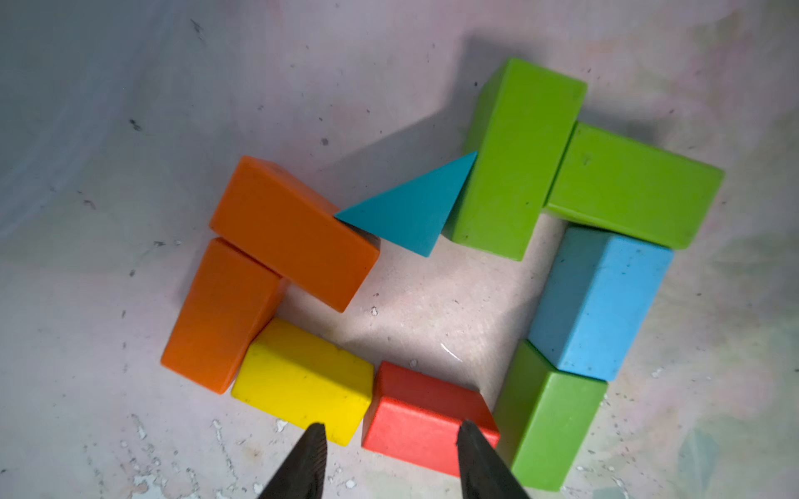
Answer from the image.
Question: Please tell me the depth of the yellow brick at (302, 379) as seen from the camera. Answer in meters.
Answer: Approx. 0.122 m.

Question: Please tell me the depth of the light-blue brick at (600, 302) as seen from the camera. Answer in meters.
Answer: Approx. 0.115 m.

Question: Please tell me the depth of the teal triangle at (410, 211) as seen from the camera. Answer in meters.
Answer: Approx. 0.104 m.

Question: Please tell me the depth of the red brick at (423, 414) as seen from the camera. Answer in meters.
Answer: Approx. 0.129 m.

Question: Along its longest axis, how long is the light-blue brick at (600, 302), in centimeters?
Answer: Approx. 5.8 cm.

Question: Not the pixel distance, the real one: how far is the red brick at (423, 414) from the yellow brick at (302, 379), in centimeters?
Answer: Approx. 5.7 cm.

